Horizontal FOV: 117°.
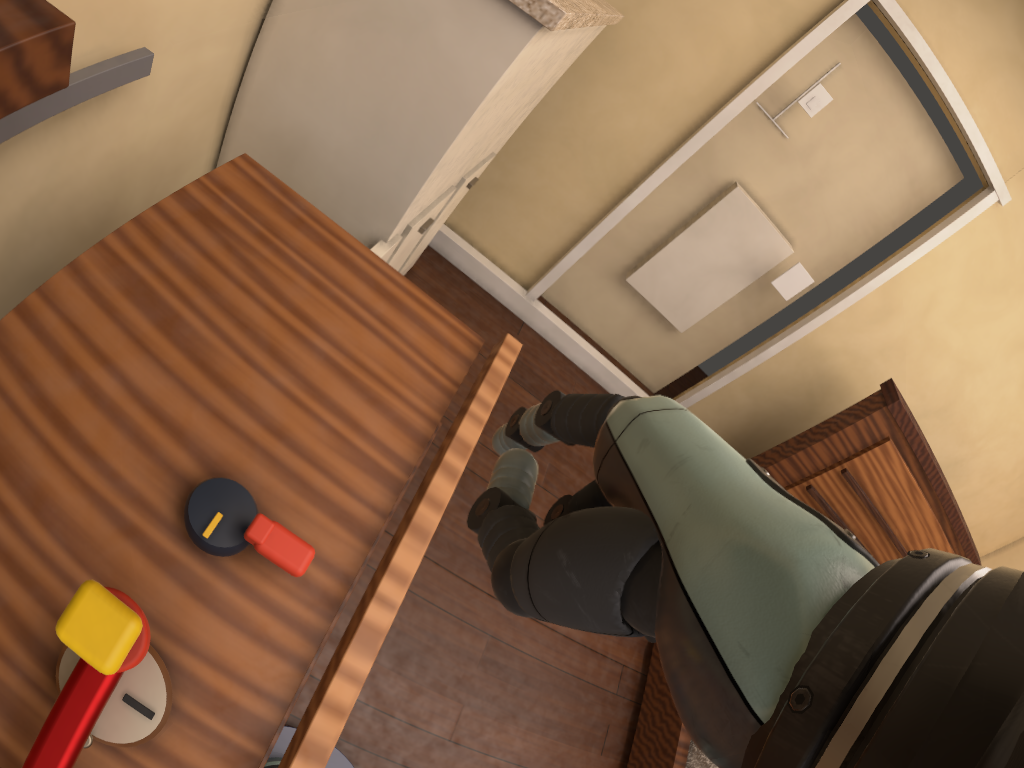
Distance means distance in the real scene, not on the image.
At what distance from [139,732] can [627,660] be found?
1.91 metres

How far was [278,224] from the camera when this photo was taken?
0.64m

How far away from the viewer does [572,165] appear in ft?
6.31

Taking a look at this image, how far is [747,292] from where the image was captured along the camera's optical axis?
2.20m

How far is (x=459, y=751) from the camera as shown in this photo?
1251mm

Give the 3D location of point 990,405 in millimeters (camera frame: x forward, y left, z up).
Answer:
(1863, -2626, -118)

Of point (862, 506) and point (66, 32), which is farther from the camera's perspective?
point (862, 506)

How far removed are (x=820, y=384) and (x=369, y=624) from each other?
246.7 centimetres

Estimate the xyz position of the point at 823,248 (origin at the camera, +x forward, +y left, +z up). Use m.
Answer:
(1.914, -1.410, 0.613)

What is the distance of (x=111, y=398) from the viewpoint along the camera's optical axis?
0.40m

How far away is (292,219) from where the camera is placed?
0.66 meters

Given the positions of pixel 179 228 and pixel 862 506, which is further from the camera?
pixel 862 506

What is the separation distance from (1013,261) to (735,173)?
4.683 feet

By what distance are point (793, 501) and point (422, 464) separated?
168.8cm

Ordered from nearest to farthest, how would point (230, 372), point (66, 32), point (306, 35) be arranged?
point (66, 32) → point (230, 372) → point (306, 35)

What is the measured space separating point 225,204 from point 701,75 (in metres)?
1.68

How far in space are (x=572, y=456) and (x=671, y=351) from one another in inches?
33.52

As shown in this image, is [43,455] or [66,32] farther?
[43,455]

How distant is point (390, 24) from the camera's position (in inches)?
27.96

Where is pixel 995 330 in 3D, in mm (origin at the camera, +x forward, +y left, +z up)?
(1627, -2355, 261)

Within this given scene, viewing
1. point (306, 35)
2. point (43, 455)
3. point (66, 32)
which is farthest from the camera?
point (306, 35)

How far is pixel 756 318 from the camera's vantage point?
226.7 cm

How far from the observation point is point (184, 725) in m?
0.31
